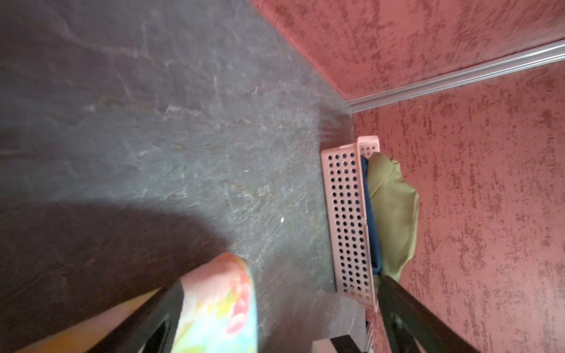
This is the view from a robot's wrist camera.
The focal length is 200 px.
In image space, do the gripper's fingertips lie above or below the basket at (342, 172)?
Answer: below
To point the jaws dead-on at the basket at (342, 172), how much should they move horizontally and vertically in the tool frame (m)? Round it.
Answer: right by 0.13 meters / down by 0.09 meters
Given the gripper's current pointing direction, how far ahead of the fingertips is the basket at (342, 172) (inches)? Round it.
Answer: 12 inches
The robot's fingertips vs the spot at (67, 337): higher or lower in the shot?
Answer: higher
